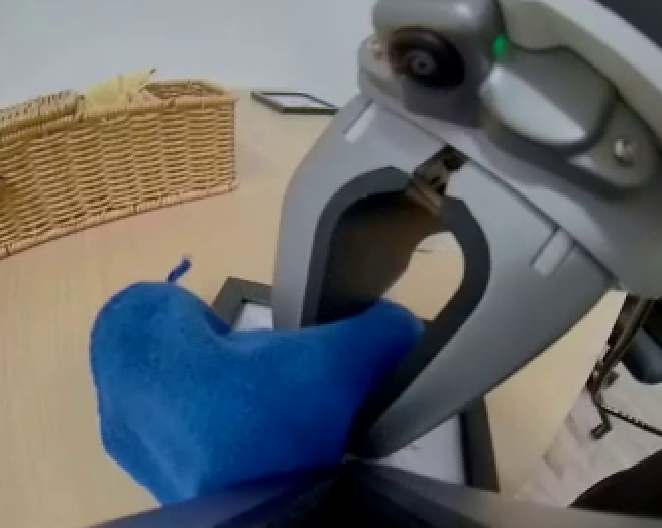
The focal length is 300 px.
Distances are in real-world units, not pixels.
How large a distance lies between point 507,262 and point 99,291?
0.724 feet

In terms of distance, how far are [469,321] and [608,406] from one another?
1.813 m

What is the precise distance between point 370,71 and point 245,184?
0.780 ft

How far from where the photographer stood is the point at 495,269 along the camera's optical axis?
0.089 m

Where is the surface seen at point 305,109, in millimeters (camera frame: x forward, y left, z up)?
(637, 53, 333)

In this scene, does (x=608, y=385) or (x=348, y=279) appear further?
(x=608, y=385)

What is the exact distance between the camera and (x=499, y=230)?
0.089m

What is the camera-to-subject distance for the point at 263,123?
0.520m

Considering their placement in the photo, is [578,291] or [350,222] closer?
[578,291]

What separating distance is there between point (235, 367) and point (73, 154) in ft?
0.727

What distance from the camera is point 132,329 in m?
0.093

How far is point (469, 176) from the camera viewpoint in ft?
0.310

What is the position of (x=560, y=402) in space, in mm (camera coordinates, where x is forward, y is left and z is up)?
(156, -151, -84)

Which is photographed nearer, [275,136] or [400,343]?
[400,343]

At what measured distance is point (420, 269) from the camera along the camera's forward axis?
244 millimetres

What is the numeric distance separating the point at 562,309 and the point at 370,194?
7.4cm

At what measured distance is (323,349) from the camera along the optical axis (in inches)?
4.00

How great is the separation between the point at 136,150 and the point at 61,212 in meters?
0.078

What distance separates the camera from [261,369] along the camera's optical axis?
0.299 ft

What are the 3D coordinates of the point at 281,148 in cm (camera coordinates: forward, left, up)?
(42.5, 6.9, 16.5)

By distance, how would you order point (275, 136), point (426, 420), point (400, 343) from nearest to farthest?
point (426, 420) → point (400, 343) → point (275, 136)

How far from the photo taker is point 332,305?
0.401ft

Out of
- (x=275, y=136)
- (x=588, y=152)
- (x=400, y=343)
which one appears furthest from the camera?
(x=275, y=136)
